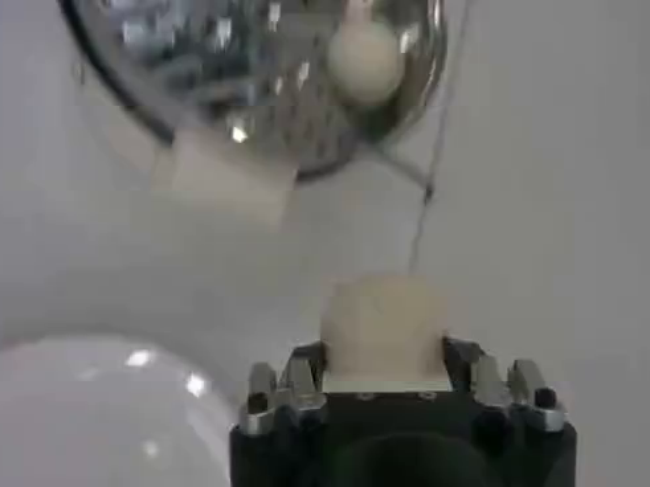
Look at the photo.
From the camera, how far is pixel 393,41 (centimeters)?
38.5
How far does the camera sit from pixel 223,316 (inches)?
19.1
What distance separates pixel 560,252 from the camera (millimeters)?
662
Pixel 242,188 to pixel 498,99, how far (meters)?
0.484
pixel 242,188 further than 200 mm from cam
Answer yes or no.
yes
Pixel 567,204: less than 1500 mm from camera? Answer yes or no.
yes
